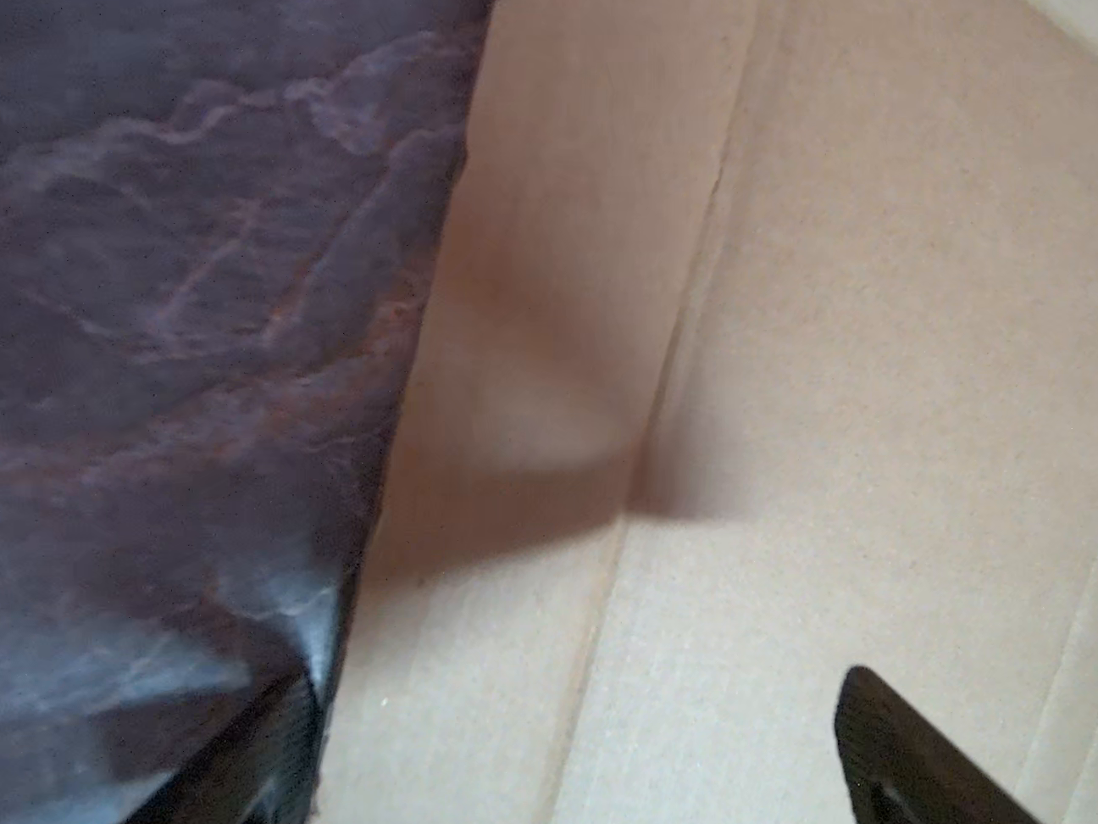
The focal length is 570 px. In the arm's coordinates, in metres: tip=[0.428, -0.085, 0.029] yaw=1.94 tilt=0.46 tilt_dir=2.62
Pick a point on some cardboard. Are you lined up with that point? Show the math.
Cardboard: at (995, 361)
Where the gripper would land: (533, 639)
Gap right in the image: about 0.115 m
Gap up in the image: about 0.046 m
Image right, in the arm's axes = (cos(yaw), sin(yaw)) = (cos(1.94), sin(1.94)) = (-0.361, 0.933)
Image up, in the arm's axes = (-sin(yaw), cos(yaw)) = (-0.933, -0.361)
Move = gap right * image right + gap up * image up = 0.115 * (-0.361, 0.933) + 0.046 * (-0.933, -0.361) = (-0.084, 0.091) m
Goal = tip + move = (0.428, -0.085) + (-0.084, 0.091) = (0.344, 0.006) m
Length of the move = sqrt((-0.084)^2 + 0.091^2) = 0.124 m
Lined up (within 0.02 m)? 0.124 >= 0.02, so no
